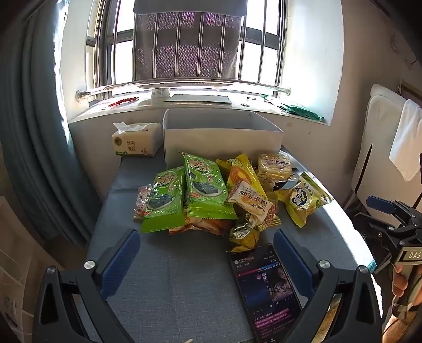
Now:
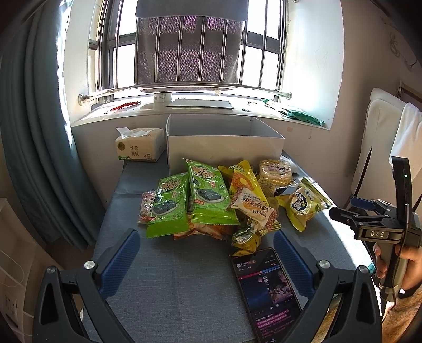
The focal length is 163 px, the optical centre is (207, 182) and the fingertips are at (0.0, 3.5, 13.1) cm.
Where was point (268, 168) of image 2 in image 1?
[267, 162]
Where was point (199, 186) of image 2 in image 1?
[195, 179]
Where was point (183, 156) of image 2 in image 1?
[180, 149]
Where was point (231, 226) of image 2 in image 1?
[229, 221]
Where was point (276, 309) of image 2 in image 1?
[275, 308]
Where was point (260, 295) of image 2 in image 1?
[259, 293]
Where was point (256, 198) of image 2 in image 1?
[255, 192]
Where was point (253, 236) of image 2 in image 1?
[251, 231]
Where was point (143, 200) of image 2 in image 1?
[138, 195]
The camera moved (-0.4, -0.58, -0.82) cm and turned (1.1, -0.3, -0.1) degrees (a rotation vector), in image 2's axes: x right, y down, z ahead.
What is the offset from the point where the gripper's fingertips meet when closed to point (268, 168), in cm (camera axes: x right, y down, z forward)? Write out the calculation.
Same point in image 1: (267, 162)
Lens distortion: small
Corrected for the turn = (267, 162) rotated by (-1.1, 0.3, 0.1) degrees = (268, 165)
Disparity in y = 165 - 168 = -3 px, too small to triangulate
Estimated depth: about 33.3 cm
Right of the camera: about 13.0 cm
Down from the camera: about -3.1 cm
Offset = (right, down, depth) - fingertips = (13.0, -3.1, 33.3) - (0.0, 3.5, 13.1) = (13.0, -6.6, 20.2) cm
Would the fingertips close on that exact spot? no
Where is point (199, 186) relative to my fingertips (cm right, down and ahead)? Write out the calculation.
Same point in image 1: (195, 179)
Lens distortion: small
Corrected for the turn = (195, 179) rotated by (-1.1, 0.3, 0.1) degrees = (196, 182)
Disparity in y = 182 - 186 = -4 px, too small to triangulate
Estimated depth: about 25.6 cm
Right of the camera: about -1.4 cm
Down from the camera: about 0.5 cm
Offset = (right, down, depth) - fingertips = (-1.4, 0.5, 25.6) - (0.0, 3.5, 13.1) = (-1.4, -3.0, 12.5) cm
Would the fingertips close on that exact spot? no
